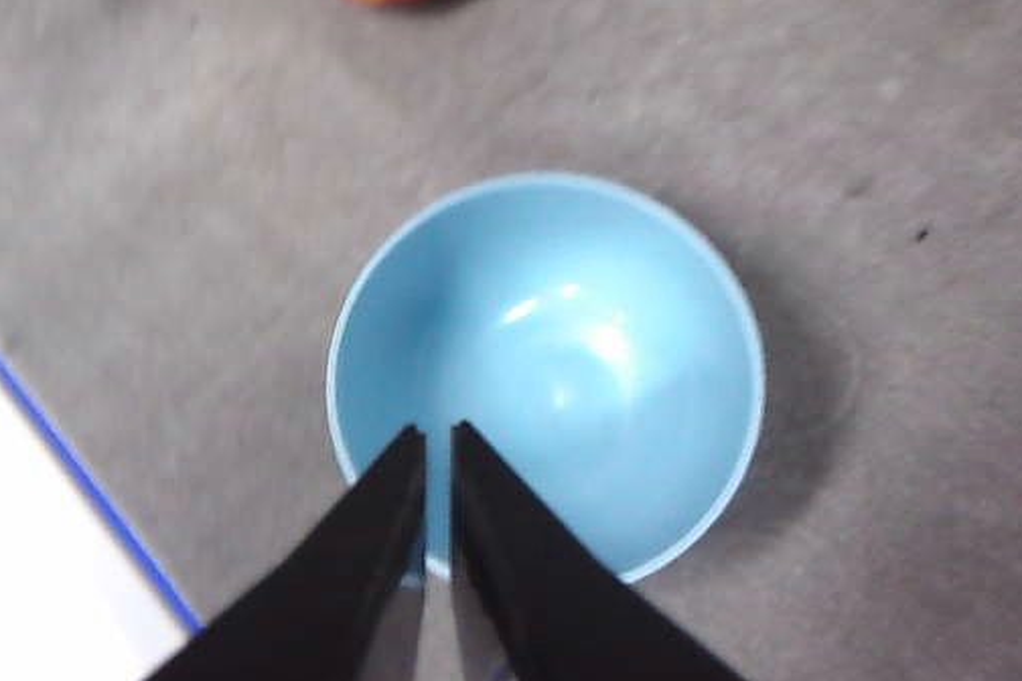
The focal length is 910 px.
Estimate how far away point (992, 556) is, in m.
0.259
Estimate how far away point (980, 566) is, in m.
0.259
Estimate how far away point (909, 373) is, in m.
0.283
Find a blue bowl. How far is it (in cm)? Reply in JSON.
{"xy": [550, 311], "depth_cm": 31.0}
